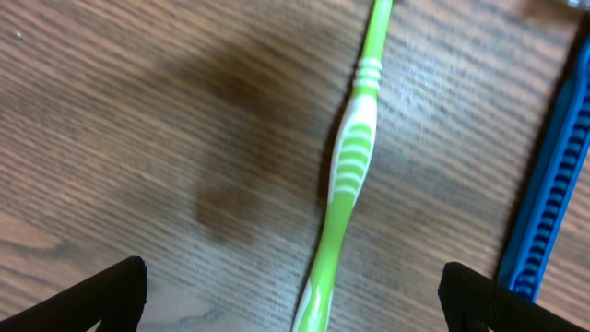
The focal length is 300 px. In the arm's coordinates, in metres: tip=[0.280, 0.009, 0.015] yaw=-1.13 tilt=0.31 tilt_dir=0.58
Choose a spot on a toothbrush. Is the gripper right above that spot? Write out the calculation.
Toothbrush: pixel (355, 138)
Going straight down, the gripper lands at: (296, 240)
Gap right in the picture ≈ 0.021 m
Gap up in the picture ≈ 0.041 m
Picture right, in the arm's axes = (cos(yaw), sin(yaw)) = (cos(-1.13), sin(-1.13)) = (0.427, -0.904)
Picture up, in the arm's axes = (-sin(yaw), cos(yaw)) = (0.904, 0.427)
Move = gap right · picture right + gap up · picture up = 0.021 · (0.427, -0.904) + 0.041 · (0.904, 0.427) = (0.046, -0.001) m
New position = tip + move = (0.280, 0.009) + (0.046, -0.001) = (0.326, 0.008) m
Distance to move = √(0.046² + (-0.001)²) = 0.046 m
Lined up (within 0.02 m)? 0.046 ≥ 0.02, so no
